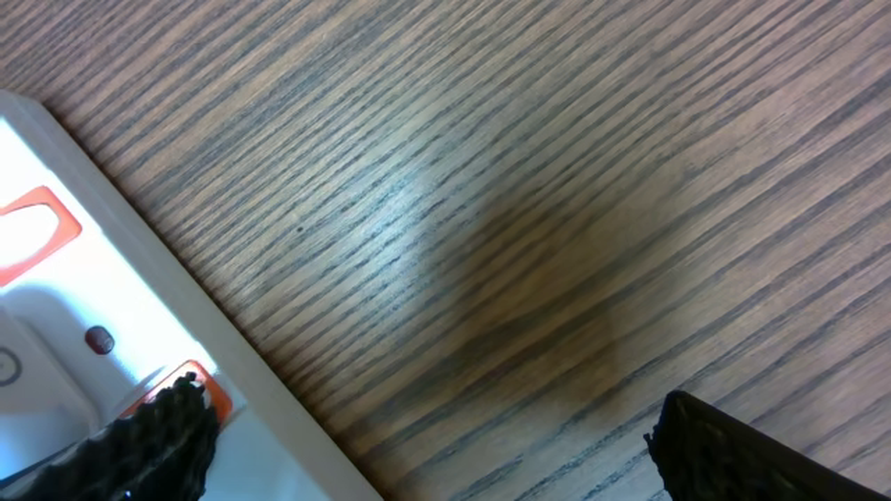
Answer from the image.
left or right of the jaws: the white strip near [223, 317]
left
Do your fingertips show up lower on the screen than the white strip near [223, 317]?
yes
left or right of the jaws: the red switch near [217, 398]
left
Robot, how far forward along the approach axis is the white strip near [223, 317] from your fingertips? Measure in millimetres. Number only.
28
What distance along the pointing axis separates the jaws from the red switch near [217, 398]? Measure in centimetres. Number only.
0.7
